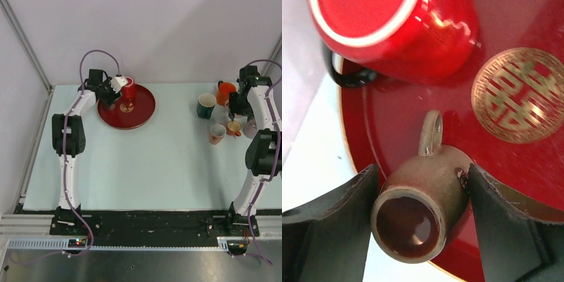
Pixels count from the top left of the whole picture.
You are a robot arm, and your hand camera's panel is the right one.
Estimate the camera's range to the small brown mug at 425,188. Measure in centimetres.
10.9 cm
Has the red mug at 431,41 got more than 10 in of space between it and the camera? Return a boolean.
false
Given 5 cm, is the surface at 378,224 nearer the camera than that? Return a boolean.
false
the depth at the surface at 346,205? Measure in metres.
0.089 m
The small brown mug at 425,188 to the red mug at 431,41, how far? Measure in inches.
3.2 in
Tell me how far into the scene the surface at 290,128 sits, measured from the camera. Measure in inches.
10.4 in
